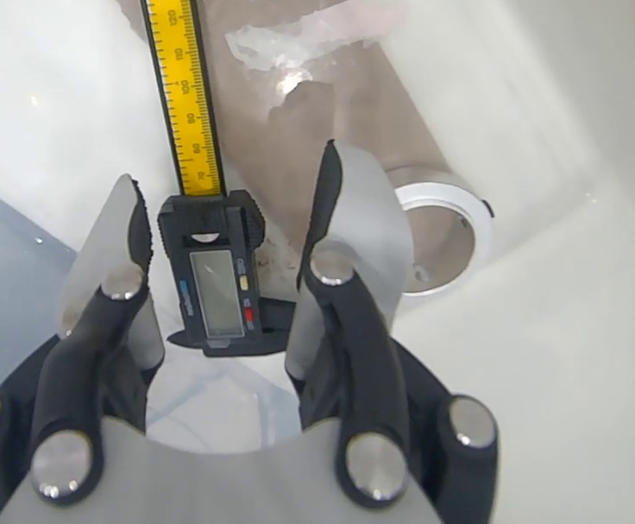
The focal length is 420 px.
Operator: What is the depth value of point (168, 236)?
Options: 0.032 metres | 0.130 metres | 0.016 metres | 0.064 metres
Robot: 0.130 metres
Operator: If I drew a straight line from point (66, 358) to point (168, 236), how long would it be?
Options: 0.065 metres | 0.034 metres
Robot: 0.065 metres
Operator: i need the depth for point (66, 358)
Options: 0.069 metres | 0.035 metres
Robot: 0.069 metres
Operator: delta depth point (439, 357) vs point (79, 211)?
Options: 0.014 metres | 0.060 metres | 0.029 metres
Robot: 0.060 metres
